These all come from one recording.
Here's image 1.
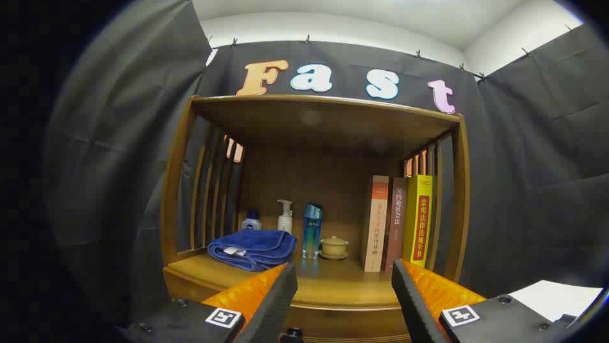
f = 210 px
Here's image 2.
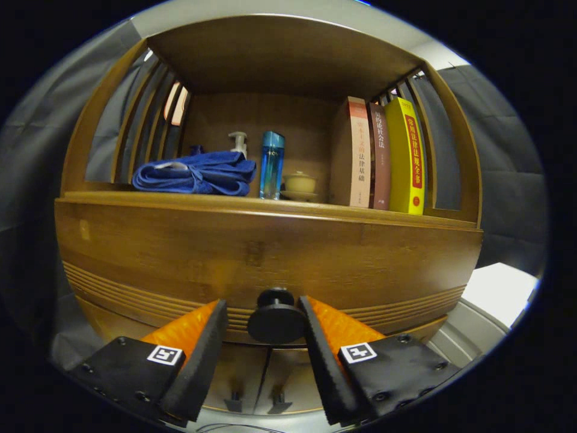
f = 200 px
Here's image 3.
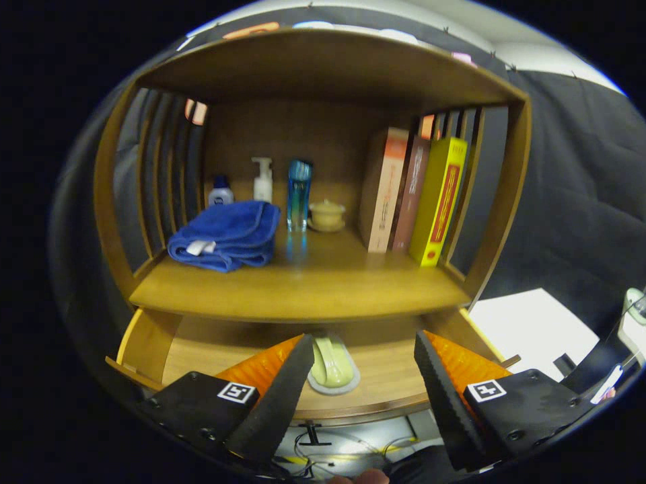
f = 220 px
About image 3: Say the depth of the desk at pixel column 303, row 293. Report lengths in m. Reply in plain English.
The desk at pixel column 303, row 293 has a depth from the camera of 0.295 m.

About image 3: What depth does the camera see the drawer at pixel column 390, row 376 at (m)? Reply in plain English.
The drawer at pixel column 390, row 376 is at a depth of 0.274 m.

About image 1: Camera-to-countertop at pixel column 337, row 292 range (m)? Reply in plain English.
The distance from the camera to the countertop at pixel column 337, row 292 is 0.323 m.

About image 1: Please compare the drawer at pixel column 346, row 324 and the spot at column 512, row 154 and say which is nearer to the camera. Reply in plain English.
Of the drawer at pixel column 346, row 324 and the spot at column 512, row 154, the shallower in depth is the drawer at pixel column 346, row 324.

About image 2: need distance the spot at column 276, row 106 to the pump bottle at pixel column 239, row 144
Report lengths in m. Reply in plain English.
The spot at column 276, row 106 and the pump bottle at pixel column 239, row 144 sit about 0.182 m from each other.

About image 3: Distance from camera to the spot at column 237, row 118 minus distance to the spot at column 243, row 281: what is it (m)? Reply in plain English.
Subtracting the depth of the spot at column 243, row 281 from that of the spot at column 237, row 118 gives 0.130 m.

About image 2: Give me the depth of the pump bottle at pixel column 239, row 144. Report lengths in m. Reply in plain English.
The distance from the camera to the pump bottle at pixel column 239, row 144 is 0.454 m.

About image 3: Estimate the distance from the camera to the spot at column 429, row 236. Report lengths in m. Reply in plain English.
The estimated depth of the spot at column 429, row 236 from the camera is 0.363 m.

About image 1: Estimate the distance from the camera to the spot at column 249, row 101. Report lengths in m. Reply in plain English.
The spot at column 249, row 101 appears at a camera distance of 0.388 m.

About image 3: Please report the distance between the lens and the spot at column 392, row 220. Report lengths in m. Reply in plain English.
Relative to the camera, the spot at column 392, row 220 sits at a depth of 0.426 m.

